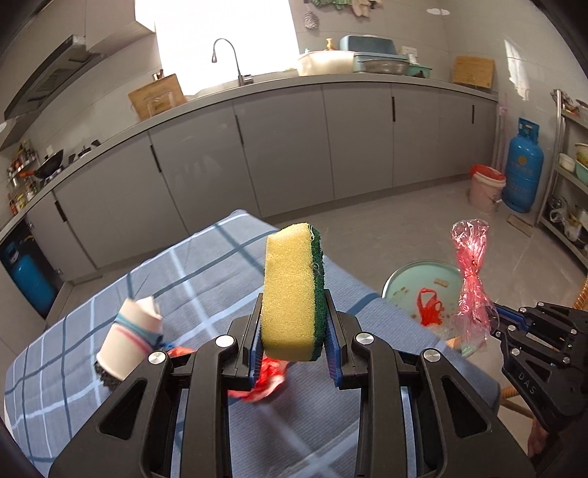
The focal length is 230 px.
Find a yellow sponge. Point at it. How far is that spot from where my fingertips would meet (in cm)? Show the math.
Where the fingertips would meet: pixel (290, 301), depth ≈ 13.1 cm
Yellow sponge: pixel (293, 306), depth ≈ 9.6 cm
Forward = object depth - fingertip depth = 9.6 - 13.1 = -3.5 cm
Right of the fingertips ≈ 0.1 cm
Down from the fingertips ≈ -0.7 cm
Straight-line distance = √(forward² + right² + down²) = √((-3.5)² + 0.1² + (-0.7)²) = 3.6 cm
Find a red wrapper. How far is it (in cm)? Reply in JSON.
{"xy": [476, 317], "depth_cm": 12.6}
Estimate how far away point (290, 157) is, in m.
1.075
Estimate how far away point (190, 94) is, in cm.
117.8
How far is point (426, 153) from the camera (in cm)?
120.2
